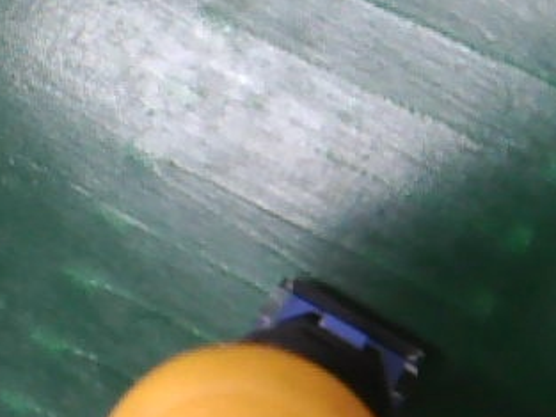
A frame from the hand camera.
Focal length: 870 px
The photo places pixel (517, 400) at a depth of 17 cm.
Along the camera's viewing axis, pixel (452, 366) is 17 cm out.
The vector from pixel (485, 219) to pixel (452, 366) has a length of 3 cm.
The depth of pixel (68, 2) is 18 cm.
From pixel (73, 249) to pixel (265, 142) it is 5 cm.
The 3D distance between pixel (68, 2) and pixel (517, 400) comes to 12 cm.
